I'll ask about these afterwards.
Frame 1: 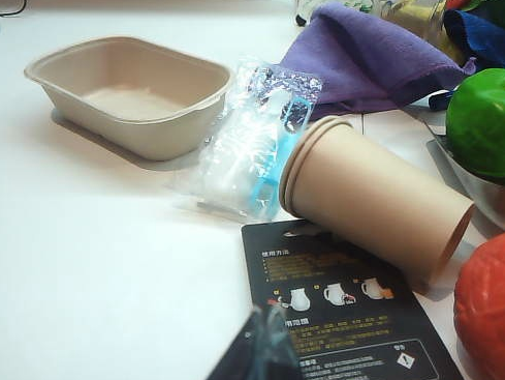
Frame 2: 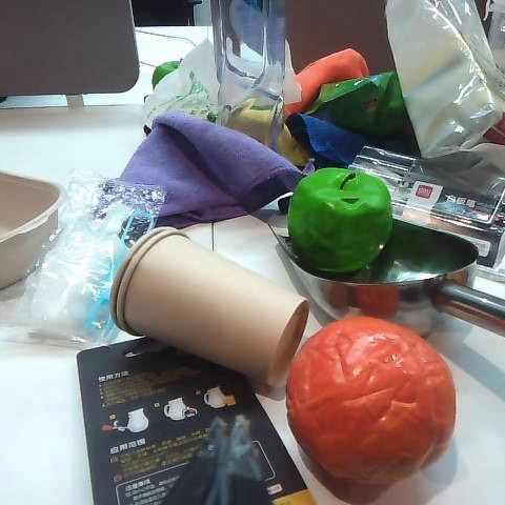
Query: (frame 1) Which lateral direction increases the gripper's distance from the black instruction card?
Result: left
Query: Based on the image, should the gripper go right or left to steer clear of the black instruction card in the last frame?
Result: right
